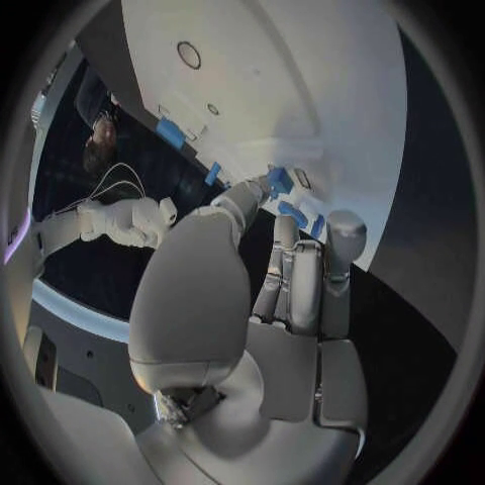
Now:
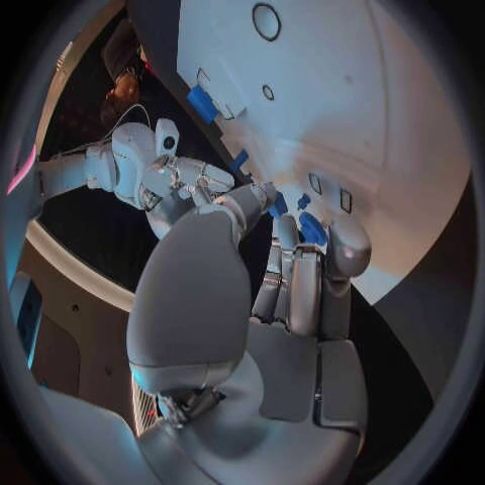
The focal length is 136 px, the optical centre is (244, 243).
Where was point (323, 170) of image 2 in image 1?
[276, 158]
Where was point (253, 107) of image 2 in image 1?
[210, 124]
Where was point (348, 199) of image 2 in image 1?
[303, 176]
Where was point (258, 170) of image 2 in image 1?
[232, 175]
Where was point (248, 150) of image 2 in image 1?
[218, 160]
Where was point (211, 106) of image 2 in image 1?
[179, 132]
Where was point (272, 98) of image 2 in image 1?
[217, 113]
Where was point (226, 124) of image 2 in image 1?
[196, 144]
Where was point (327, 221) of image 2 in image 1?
[299, 203]
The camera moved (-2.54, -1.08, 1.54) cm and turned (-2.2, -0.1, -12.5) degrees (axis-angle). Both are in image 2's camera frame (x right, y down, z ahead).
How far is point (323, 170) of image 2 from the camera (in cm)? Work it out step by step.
Match in image 1: (276, 158)
Lens distortion: too large to triangulate
Depth ≈ 10.4 cm
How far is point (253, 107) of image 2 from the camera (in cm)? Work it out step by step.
Match in image 1: (210, 124)
Lens distortion: too large to triangulate
Depth ≈ 12.5 cm
